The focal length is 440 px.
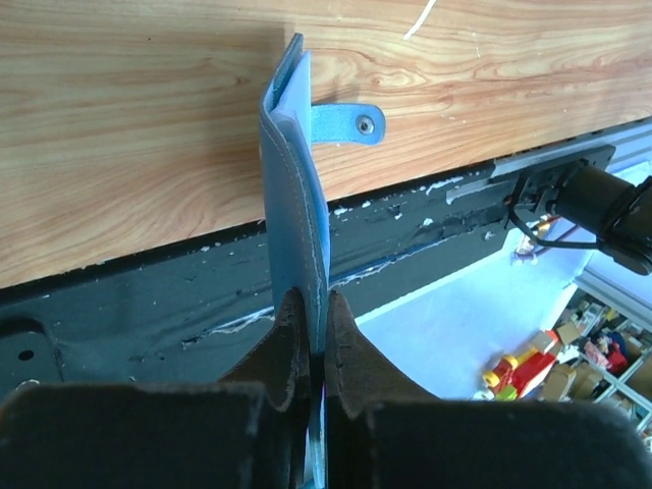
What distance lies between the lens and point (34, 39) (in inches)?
5.85

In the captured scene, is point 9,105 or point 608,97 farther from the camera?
point 608,97

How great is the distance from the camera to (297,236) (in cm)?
11.6

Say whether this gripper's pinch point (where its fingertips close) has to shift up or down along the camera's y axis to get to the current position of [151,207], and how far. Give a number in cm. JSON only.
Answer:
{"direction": "up", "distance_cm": 3.7}

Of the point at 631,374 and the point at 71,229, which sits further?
the point at 631,374

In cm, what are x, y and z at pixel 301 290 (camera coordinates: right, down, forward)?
(-0.7, 1.3, 12.3)

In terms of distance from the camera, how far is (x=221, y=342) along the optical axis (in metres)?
0.287

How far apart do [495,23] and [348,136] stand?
13.5cm

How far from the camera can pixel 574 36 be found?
0.354m

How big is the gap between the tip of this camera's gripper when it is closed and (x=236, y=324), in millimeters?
153

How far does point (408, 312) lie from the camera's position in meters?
0.443

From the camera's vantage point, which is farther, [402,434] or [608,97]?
[608,97]

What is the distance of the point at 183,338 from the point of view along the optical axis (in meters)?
0.267

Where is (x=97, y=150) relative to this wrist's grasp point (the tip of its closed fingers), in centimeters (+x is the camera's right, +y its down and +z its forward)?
(-9.2, -5.8, 3.1)

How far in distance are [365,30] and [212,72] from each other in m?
0.087

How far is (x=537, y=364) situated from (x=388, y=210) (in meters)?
0.679

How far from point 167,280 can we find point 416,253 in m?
0.221

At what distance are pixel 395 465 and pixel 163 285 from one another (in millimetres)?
228

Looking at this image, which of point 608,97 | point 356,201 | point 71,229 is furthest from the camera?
point 608,97

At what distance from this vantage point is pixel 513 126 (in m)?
0.374

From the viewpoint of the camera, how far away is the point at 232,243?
0.831 feet

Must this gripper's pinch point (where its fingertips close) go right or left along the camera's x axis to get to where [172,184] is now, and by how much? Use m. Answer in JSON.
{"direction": "left", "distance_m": 0.071}

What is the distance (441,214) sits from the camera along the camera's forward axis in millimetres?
383

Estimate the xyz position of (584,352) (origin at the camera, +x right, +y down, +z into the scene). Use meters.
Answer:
(2.425, 1.020, 4.114)

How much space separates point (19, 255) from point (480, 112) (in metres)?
0.306

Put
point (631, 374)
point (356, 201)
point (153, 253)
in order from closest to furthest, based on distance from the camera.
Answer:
point (153, 253), point (356, 201), point (631, 374)

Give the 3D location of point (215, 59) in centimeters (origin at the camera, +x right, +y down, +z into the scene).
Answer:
(-4.8, -8.0, 19.0)
